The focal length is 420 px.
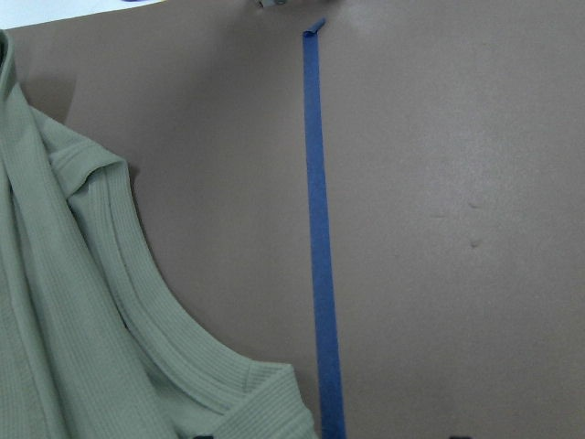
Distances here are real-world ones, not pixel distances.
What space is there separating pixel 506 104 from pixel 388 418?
180 millimetres

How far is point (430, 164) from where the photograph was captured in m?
0.229

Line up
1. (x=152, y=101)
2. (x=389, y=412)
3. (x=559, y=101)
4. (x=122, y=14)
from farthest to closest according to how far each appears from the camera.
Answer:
(x=122, y=14) > (x=152, y=101) > (x=559, y=101) > (x=389, y=412)

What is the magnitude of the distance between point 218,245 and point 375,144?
0.342 feet

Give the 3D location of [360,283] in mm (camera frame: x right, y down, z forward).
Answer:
(33, 32, 207)

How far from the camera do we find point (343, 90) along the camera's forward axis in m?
0.262

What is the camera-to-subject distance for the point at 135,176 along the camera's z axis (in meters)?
0.258

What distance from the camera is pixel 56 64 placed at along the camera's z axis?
31.6 centimetres

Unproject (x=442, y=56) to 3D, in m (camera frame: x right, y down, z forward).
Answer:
(0.092, -0.100, 0.261)

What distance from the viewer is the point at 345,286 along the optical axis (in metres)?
0.207

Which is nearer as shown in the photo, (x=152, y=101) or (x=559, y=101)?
(x=559, y=101)

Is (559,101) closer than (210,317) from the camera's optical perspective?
No

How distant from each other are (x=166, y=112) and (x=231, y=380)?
174mm

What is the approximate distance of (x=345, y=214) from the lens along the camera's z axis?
0.736 ft

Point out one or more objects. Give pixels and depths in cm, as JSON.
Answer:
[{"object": "ribbed collar", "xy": [184, 367], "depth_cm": 20.0}]

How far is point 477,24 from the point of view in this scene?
268 millimetres

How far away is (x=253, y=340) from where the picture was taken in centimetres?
20.3

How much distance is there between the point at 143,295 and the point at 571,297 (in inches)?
8.11
